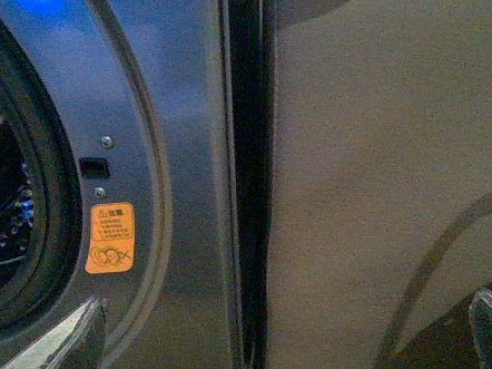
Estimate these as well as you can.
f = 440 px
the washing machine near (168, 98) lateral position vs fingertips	Left: 5 cm.
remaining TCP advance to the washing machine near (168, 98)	18 cm.
